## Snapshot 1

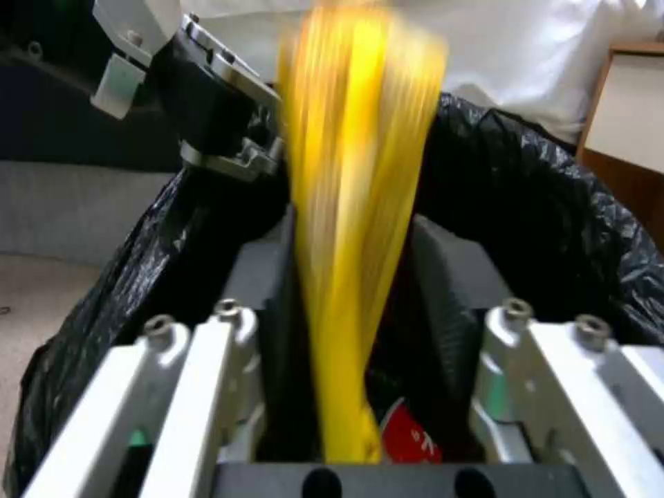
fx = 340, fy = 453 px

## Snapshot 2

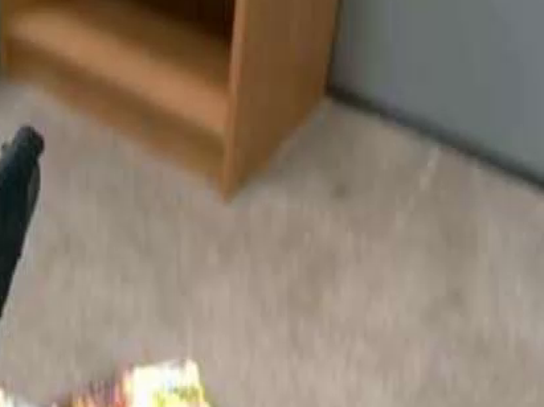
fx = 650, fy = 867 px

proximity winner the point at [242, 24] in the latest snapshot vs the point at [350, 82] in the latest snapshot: point at [242, 24] in the latest snapshot
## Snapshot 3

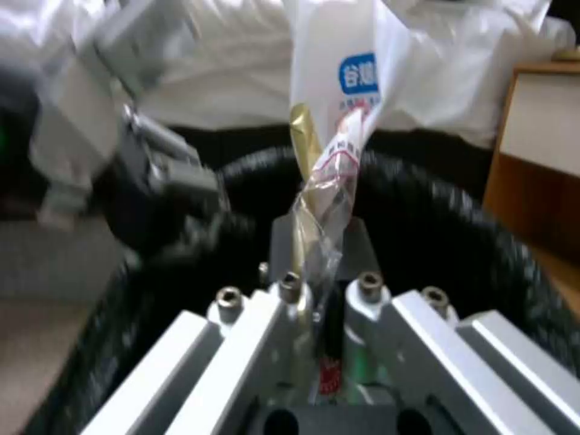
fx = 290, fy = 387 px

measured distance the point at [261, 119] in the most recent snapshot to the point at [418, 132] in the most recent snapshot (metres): 0.37
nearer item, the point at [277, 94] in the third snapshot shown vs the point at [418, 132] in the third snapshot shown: point at [277, 94] in the third snapshot shown
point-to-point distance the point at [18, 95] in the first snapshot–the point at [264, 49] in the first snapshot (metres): 0.37
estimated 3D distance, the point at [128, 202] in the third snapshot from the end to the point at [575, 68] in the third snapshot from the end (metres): 0.86
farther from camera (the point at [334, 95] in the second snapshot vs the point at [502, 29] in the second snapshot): point at [334, 95] in the second snapshot
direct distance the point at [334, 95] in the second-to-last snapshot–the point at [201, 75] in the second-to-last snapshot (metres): 0.25
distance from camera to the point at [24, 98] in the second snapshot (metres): 0.88
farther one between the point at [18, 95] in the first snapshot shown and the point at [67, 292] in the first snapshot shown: point at [67, 292] in the first snapshot shown
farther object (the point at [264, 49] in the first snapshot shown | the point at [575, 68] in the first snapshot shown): point at [575, 68] in the first snapshot shown
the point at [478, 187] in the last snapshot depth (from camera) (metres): 0.80
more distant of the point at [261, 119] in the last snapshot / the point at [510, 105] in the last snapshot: point at [510, 105] in the last snapshot
